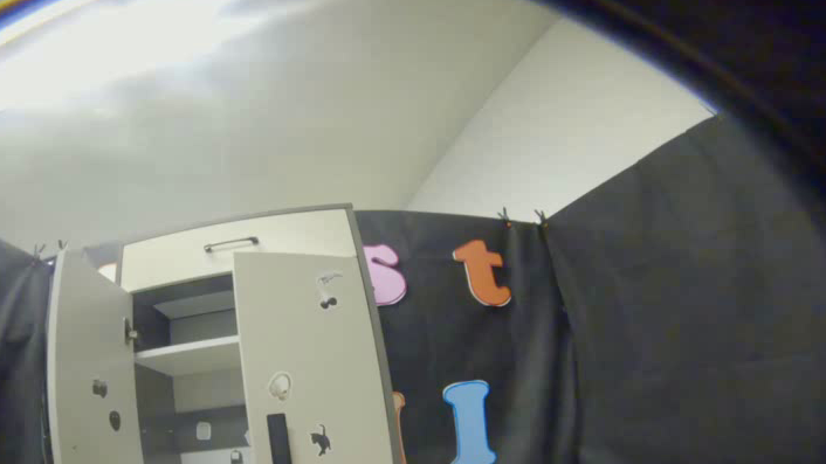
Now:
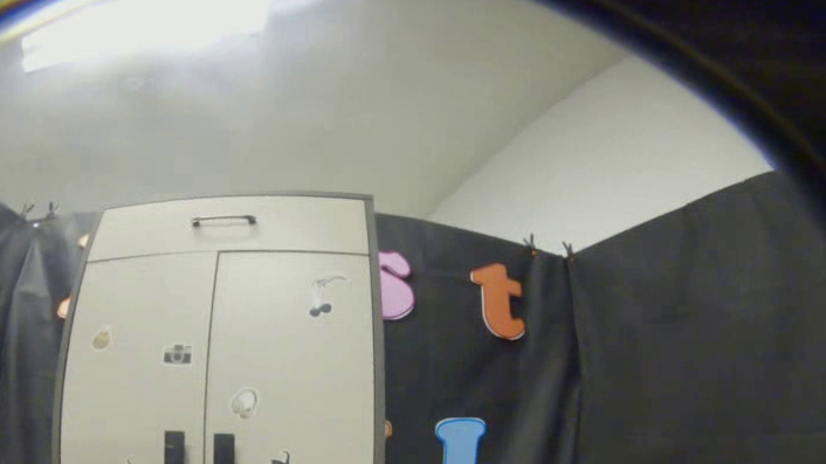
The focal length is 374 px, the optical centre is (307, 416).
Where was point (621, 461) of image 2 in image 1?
[620, 404]
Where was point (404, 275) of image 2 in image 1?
[393, 263]
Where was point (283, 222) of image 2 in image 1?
[280, 237]
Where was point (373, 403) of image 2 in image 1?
[381, 381]
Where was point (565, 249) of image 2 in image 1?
[538, 216]
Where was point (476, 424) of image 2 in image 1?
[480, 386]
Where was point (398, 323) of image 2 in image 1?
[395, 306]
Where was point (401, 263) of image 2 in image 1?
[389, 253]
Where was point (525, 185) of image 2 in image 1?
[492, 157]
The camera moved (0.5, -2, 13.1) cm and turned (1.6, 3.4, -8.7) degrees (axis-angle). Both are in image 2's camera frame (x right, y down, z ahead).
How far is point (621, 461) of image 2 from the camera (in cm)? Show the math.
Same point in image 1: (620, 404)
Lens distortion: too large to triangulate
Depth ≈ 81.9 cm
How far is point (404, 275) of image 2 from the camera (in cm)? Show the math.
Same point in image 1: (393, 263)
Lens distortion: too large to triangulate
Depth ≈ 96.6 cm
